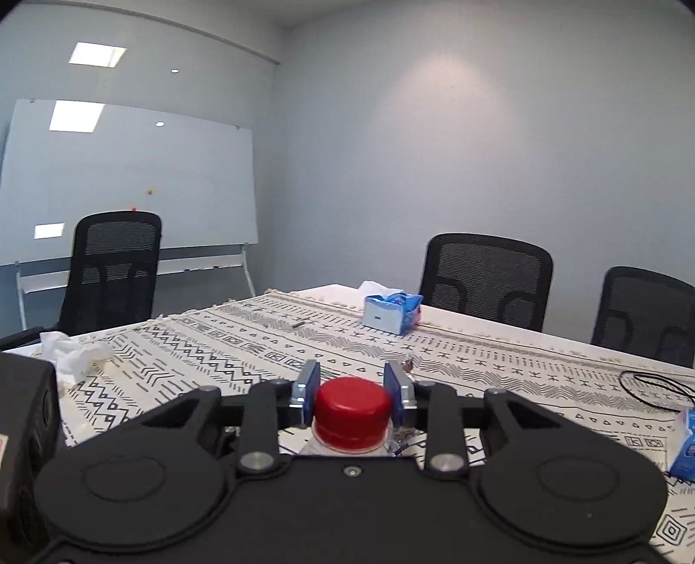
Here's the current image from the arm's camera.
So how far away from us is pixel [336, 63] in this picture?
approximately 203.7 cm
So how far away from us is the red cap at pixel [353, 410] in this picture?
approximately 10.2 cm
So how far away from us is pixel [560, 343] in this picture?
approximately 72.7 cm
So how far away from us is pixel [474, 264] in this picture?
approximately 103.7 cm
